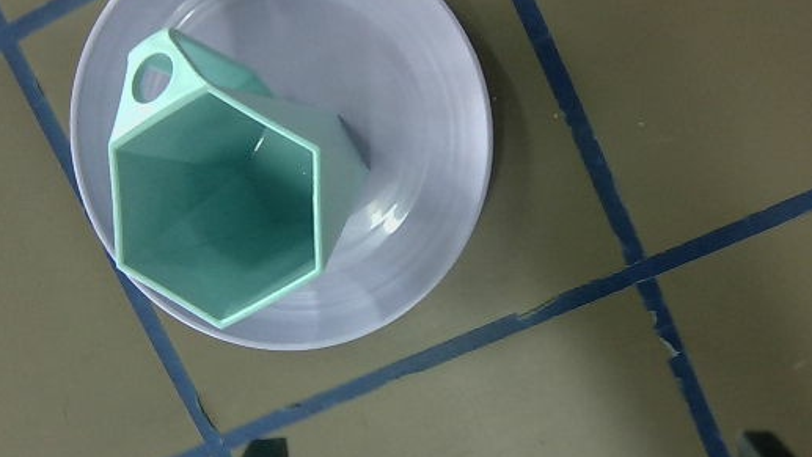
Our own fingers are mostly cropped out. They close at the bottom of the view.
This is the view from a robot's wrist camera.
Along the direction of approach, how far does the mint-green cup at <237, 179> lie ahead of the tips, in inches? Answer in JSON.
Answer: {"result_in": 7.6}
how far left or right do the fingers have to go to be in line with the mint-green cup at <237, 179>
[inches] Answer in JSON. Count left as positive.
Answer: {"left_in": 4.5}
